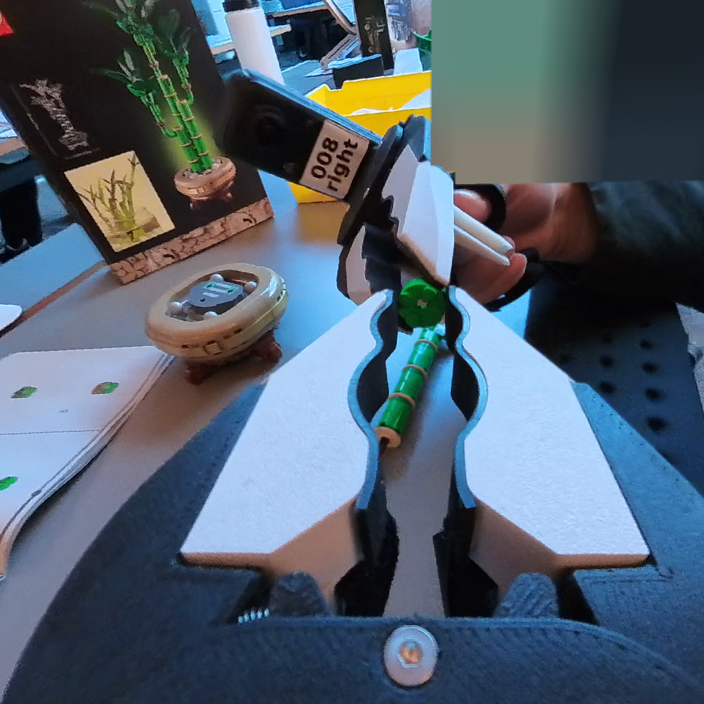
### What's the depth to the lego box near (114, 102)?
0.470 m

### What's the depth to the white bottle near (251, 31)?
0.844 m

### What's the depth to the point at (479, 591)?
0.202 m

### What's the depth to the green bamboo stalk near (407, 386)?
0.290 m

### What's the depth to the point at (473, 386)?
0.095 m

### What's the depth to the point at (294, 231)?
0.558 m

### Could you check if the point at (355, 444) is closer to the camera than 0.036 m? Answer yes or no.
no

